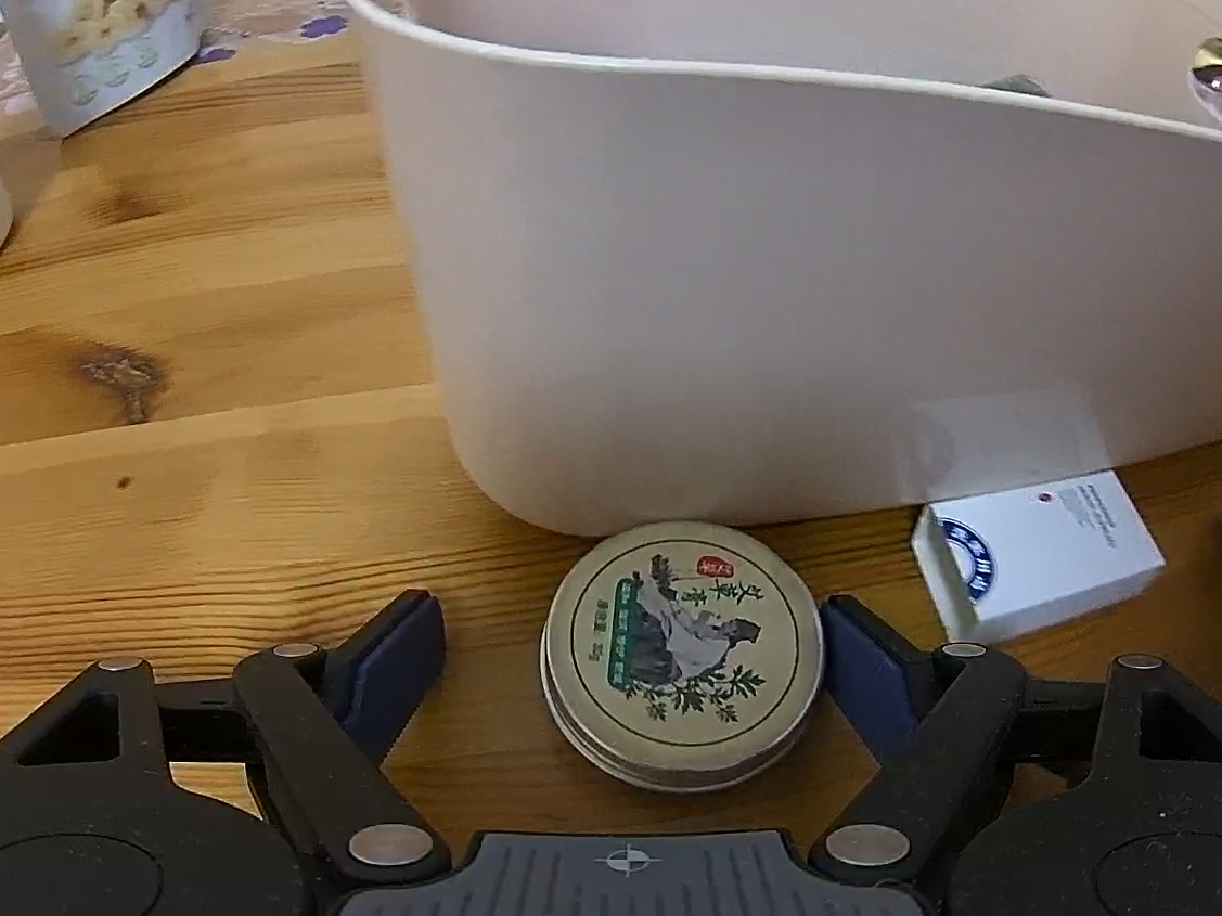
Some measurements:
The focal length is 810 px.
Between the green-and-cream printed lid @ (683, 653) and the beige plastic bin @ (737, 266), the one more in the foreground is the beige plastic bin.
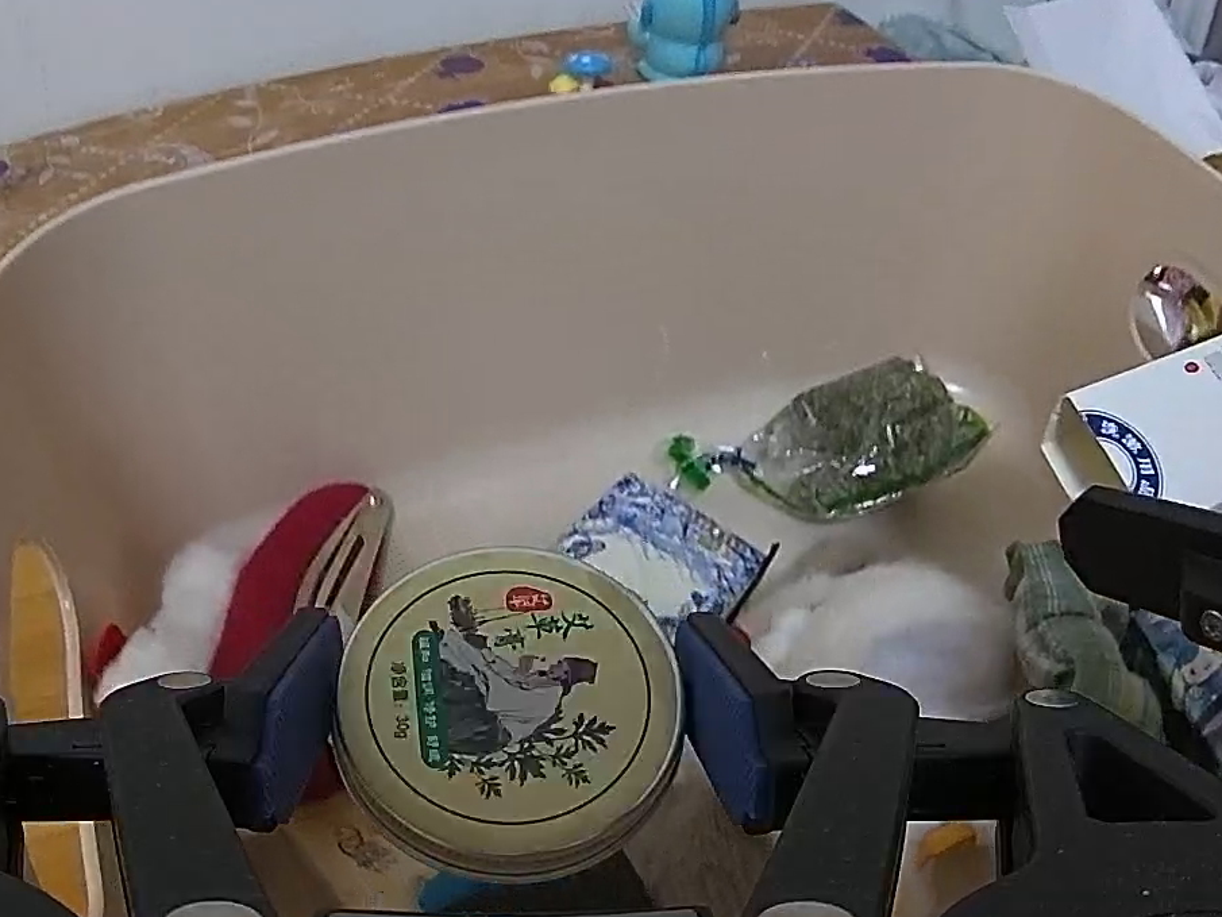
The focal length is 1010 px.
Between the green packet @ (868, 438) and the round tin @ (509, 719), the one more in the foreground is the round tin.
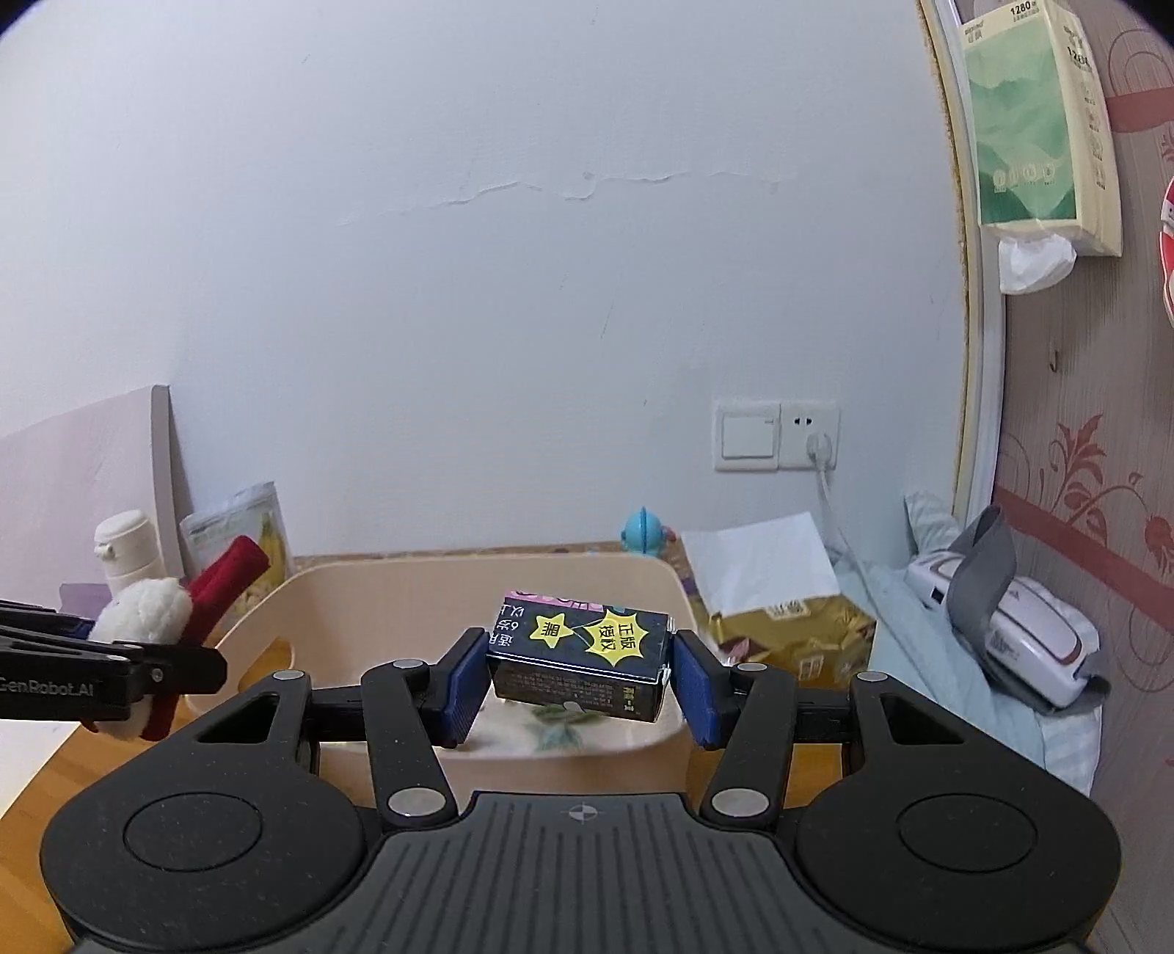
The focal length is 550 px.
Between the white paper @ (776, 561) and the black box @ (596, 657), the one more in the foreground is the black box.
